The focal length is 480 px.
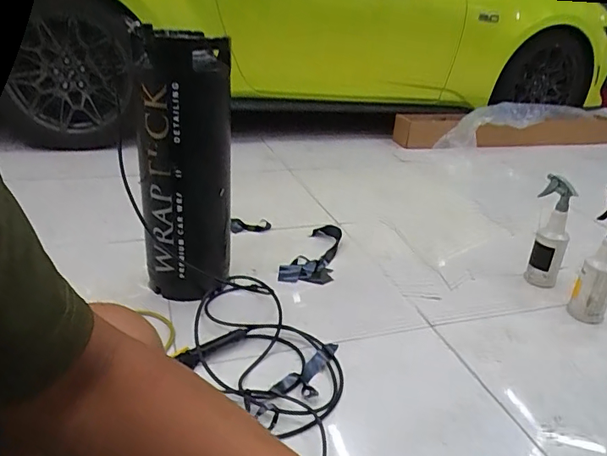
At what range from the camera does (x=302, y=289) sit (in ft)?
4.414

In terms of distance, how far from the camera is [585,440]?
0.878 meters

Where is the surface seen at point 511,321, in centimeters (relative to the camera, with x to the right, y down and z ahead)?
(53.6, 24.1, 122.9)

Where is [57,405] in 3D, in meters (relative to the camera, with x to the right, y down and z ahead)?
(-0.152, 0.110, 0.295)

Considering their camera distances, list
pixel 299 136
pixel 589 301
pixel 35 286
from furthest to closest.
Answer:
pixel 299 136 → pixel 589 301 → pixel 35 286

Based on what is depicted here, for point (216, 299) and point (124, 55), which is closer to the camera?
point (216, 299)

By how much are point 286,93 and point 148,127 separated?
5.719ft

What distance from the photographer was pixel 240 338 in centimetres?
109.1

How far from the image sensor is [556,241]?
1.348 m

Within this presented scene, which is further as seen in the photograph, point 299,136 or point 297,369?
point 299,136

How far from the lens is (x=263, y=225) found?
166.9cm

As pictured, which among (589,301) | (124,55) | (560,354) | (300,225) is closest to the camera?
(560,354)

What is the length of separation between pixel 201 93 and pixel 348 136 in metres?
1.526

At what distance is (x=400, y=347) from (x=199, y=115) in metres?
0.725

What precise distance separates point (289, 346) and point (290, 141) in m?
1.660

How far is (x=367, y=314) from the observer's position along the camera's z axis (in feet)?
4.137

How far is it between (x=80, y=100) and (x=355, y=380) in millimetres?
1981

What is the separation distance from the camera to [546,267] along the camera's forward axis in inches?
54.84

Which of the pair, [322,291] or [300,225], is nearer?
[322,291]

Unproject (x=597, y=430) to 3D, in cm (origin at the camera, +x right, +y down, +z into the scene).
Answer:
(55.0, 37.8, 89.2)

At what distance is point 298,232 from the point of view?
1663mm

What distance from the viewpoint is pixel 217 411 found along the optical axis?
0.307m

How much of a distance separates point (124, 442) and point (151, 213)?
89.4 centimetres
